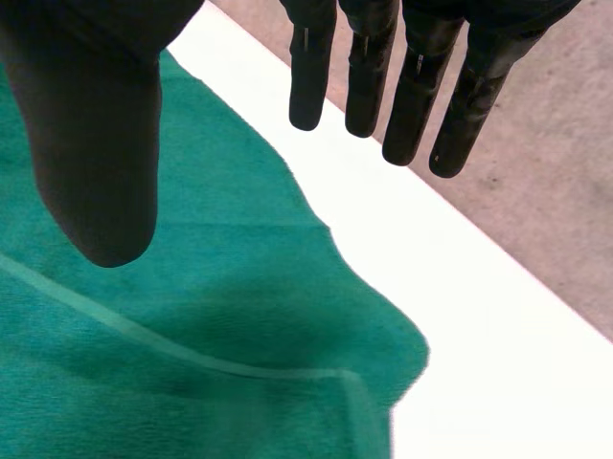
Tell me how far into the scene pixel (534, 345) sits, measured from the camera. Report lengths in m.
Around 0.484 metres.
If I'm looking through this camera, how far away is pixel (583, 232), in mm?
About 565 millimetres from the camera.
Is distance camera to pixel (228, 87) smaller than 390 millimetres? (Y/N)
N
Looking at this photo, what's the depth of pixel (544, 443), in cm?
About 37.8 centimetres from the camera.
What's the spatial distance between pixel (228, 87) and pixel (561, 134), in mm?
About 516 millimetres apart.
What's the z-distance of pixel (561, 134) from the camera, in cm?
Pixel (561, 134) sits about 55.1 centimetres away.
